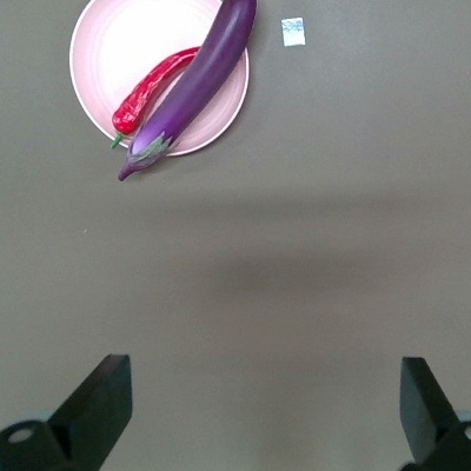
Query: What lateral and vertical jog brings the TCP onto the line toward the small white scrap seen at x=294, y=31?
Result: right by 0.007 meters / up by 0.217 meters
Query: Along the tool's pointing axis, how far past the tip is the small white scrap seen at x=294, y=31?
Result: 0.382 meters
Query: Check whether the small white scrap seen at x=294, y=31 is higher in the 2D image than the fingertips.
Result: yes
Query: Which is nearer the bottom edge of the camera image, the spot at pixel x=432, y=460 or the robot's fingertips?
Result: the spot at pixel x=432, y=460
